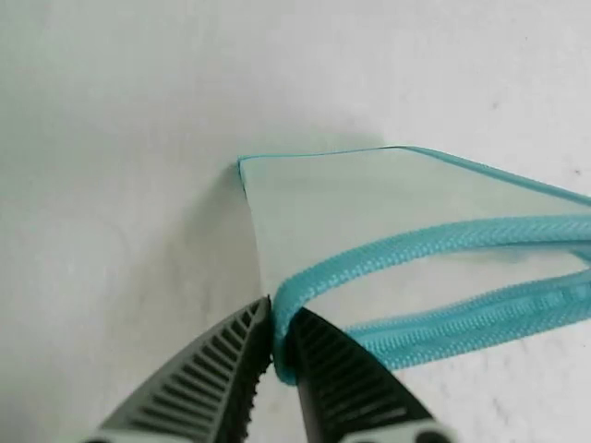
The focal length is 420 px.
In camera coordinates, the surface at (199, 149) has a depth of 31.3 cm.
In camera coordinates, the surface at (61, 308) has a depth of 28.6 cm.
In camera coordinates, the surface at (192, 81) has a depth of 32.0 cm.
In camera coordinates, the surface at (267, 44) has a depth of 33.2 cm.
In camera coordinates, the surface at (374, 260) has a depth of 14.1 cm.
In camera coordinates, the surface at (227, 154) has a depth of 31.5 cm.
